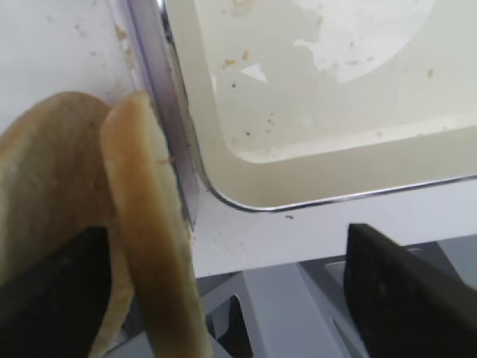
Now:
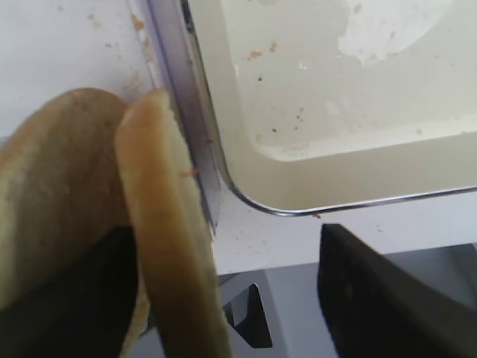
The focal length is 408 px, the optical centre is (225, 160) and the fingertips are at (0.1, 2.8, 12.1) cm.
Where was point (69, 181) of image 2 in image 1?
[57, 175]
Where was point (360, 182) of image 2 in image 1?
[328, 180]
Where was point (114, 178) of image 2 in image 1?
[98, 175]
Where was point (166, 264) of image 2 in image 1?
[145, 239]
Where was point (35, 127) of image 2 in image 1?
[27, 124]
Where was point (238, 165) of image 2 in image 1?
[215, 166]
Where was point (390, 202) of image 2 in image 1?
[358, 198]
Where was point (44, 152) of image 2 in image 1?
[35, 147]
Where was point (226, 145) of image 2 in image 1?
[203, 147]
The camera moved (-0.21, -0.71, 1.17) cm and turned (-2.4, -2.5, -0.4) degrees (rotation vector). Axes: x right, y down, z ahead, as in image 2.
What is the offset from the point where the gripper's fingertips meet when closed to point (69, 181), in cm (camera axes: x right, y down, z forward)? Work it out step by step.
Same point in image 1: (57, 175)
Lens distortion: small
Corrected for the turn = (57, 175) rotated by (2.4, 2.5, 0.4) degrees = (78, 157)
Shift in y = 157 − 181 = -24 px
Pixels from centre = 157 − 160 = -3 px
Depth = (focal length × move down − pixels from centre × move ahead) ÷ shift = (408 × (-0.71) − (-3) × 1.17) ÷ (-24) = (-289.68 − (-3.51)) ÷ (-24) = -286.17 ÷ (-24) = 11.9 cm
Right of the camera = (x − centre x) × depth ÷ focal length = (69 − 225) × 11.9 ÷ 408 = -4.5 cm
Down from the camera = (y − centre y) × depth ÷ focal length = (181 − 160) × 11.9 ÷ 408 = 0.6 cm
From the fingertips = (right, down, depth) − fingertips = (-4.5, 0.6, 11.9) − (0.1, 2.8, 12.1) = (-4.6, -2.2, -0.2) cm
Would closing now pinch that exact spot? no
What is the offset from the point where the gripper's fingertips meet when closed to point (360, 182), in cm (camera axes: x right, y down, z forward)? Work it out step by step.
Same point in image 1: (328, 180)
Lens distortion: small
Corrected for the turn = (328, 180) rotated by (2.4, 2.5, 0.4) degrees = (347, 164)
Shift in y = 164 − 182 = -18 px
Pixels from centre = 164 − 160 = 4 px
Depth = (focal length × move down − pixels from centre × move ahead) ÷ shift = (408 × (-0.71) − 4 × 1.17) ÷ (-18) = (-289.68 − 4.68) ÷ (-18) = -294.36 ÷ (-18) = 16.4 cm
Right of the camera = (x − centre x) × depth ÷ focal length = (360 − 225) × 16.4 ÷ 408 = 5.4 cm
Down from the camera = (y − centre y) × depth ÷ focal length = (182 − 160) × 16.4 ÷ 408 = 0.9 cm
From the fingertips = (right, down, depth) − fingertips = (5.4, 0.9, 16.4) − (0.1, 2.8, 12.1) = (5.3, -1.9, 4.3) cm
Would closing now pinch that exact spot? no
